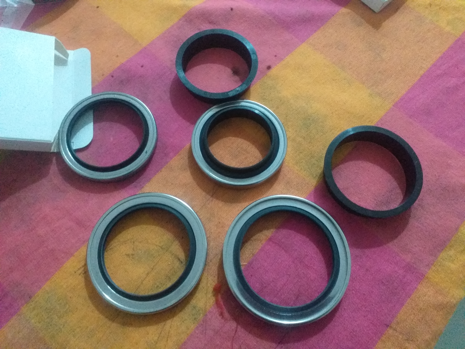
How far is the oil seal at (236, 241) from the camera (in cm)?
23.6
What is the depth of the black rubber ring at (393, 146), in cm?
25.5
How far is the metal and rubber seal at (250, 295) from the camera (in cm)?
23.6
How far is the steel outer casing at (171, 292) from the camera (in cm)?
23.6
